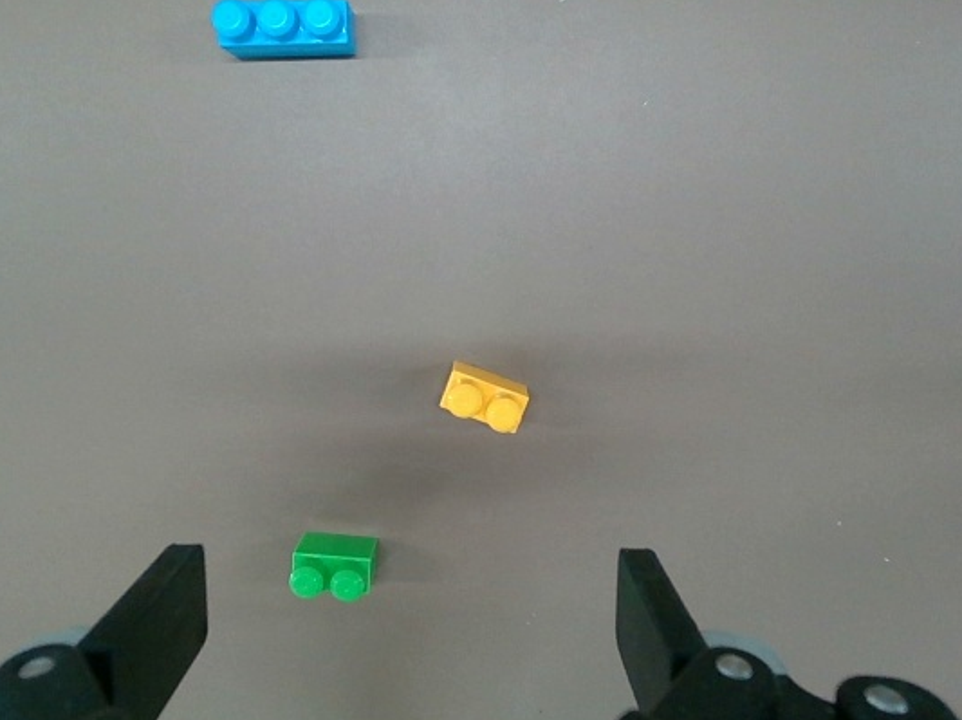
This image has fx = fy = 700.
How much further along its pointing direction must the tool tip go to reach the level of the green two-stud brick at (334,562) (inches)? 14.5 in
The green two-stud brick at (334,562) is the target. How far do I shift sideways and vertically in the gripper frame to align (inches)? left 3.4 in and down 6.9 in
